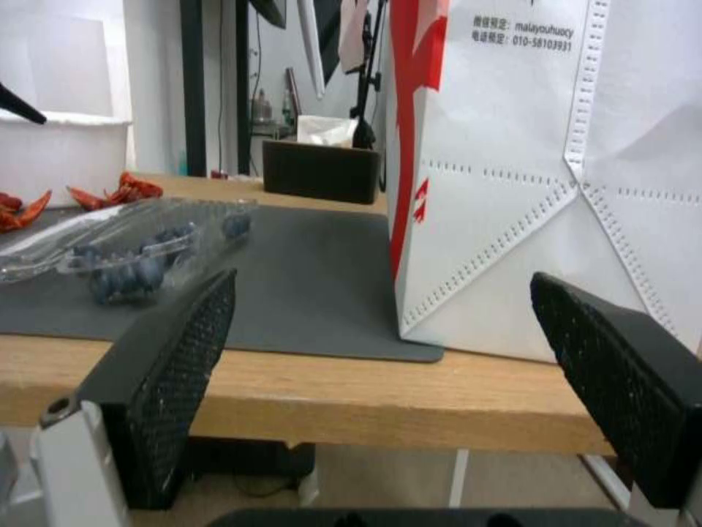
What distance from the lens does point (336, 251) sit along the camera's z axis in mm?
425

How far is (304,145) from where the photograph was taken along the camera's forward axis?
0.686 m

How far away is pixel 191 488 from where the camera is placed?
42.85 inches

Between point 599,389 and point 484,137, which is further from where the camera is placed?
point 484,137

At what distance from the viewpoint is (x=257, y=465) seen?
115.9 centimetres

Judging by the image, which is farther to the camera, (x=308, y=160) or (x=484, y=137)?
(x=308, y=160)

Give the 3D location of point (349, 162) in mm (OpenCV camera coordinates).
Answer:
(-2, -152, 680)

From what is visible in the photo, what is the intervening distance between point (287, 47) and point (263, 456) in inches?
84.00

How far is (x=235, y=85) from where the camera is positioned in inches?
52.00

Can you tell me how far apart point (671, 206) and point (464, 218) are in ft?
0.385

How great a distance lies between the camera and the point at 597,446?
0.195 m

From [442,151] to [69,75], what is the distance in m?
0.837

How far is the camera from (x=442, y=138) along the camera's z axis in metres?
0.215

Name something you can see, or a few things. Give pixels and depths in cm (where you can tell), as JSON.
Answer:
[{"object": "bag", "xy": [540, 182], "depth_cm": 21.1}, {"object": "container", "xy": [140, 255]}]

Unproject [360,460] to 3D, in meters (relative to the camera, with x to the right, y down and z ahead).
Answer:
(0.035, 0.514, 1.265)

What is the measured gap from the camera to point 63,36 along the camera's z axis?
2.267 feet

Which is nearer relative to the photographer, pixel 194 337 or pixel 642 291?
pixel 194 337

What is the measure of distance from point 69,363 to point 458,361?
24.1 centimetres
